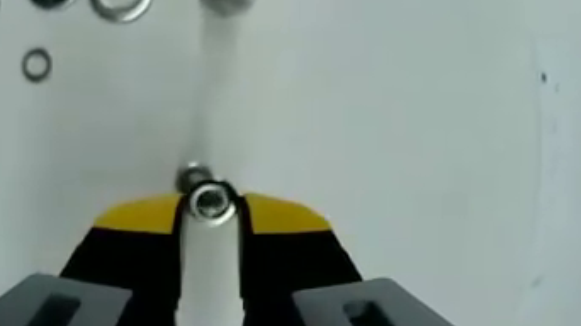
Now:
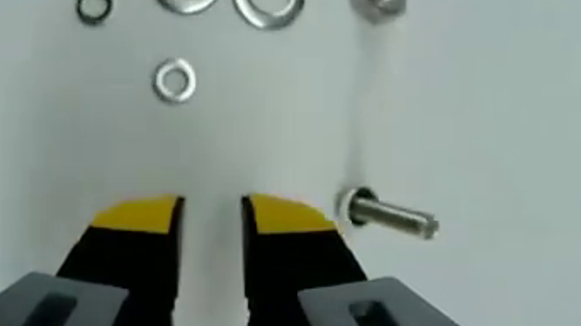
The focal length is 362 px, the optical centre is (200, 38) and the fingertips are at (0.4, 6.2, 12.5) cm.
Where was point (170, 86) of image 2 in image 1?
[36, 70]
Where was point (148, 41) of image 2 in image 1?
[22, 34]
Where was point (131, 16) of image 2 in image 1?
[12, 13]
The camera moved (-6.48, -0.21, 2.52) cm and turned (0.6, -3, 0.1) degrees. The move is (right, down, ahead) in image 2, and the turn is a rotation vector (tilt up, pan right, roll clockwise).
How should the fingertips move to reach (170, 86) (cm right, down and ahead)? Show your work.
Match in image 1: (36, 70)
Lens distortion: too large to triangulate
Depth by eye ≈ 15.6 cm
Right of the camera = (x - centre x) × depth / focal length = (170 - 200) × 15.6 / 362 = -1.3 cm
Down from the camera = (y - centre y) × depth / focal length = (86 - 38) × 15.6 / 362 = 2.1 cm
From the fingertips = (right, down, depth) - fingertips = (-1.3, 2.1, 15.6) - (0.4, 6.2, 12.5) = (-1.7, -4.1, 3.1) cm
Would closing now pinch that exact spot? no
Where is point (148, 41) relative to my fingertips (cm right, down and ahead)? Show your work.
Match in image 1: (22, 34)
Lens distortion: too large to triangulate
Depth by eye ≈ 16.1 cm
Right of the camera = (x - centre x) × depth / focal length = (148 - 200) × 16.1 / 362 = -2.3 cm
Down from the camera = (y - centre y) × depth / focal length = (41 - 38) × 16.1 / 362 = 0.1 cm
From the fingertips = (right, down, depth) - fingertips = (-2.3, 0.1, 16.1) - (0.4, 6.2, 12.5) = (-2.7, -6.1, 3.6) cm
Would closing now pinch that exact spot? no
